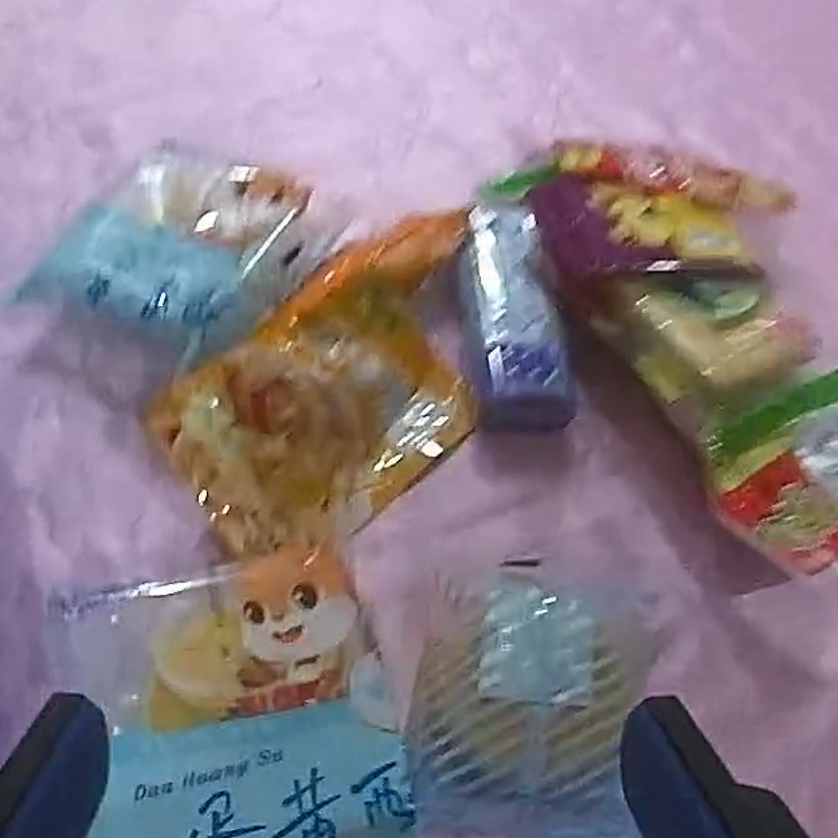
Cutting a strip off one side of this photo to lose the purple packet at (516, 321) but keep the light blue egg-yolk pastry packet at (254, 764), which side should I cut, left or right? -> Right.
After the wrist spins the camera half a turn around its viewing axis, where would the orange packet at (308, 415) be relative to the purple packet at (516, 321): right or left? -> Right.
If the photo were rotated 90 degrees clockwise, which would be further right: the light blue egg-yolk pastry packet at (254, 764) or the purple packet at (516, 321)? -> The purple packet.
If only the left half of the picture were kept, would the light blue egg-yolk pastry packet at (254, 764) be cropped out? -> No.
